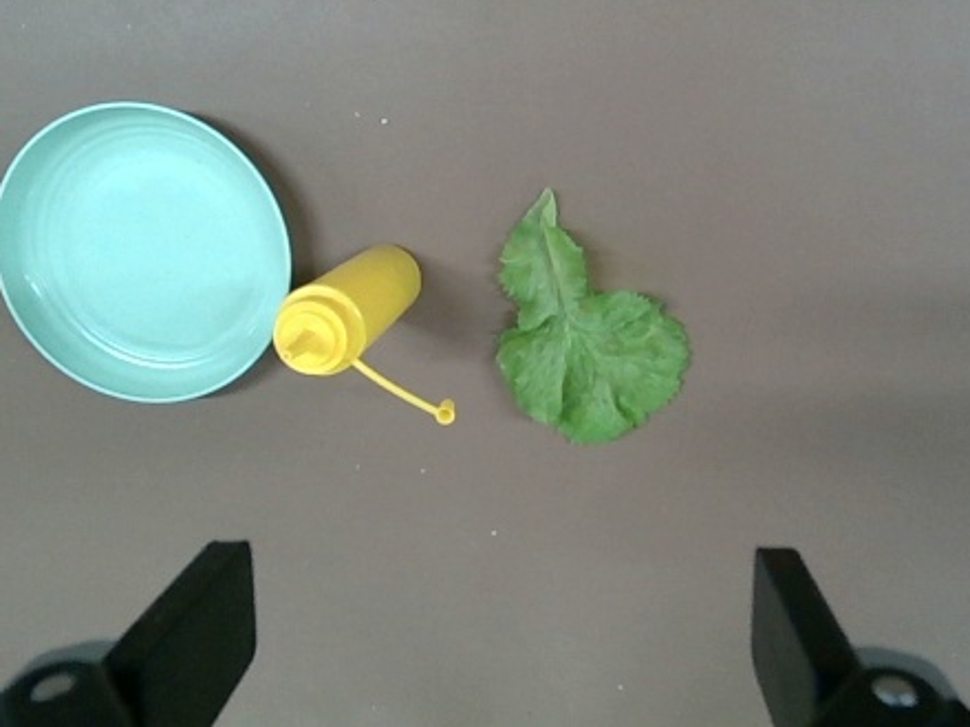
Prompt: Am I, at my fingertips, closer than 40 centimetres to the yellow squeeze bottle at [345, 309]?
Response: Yes

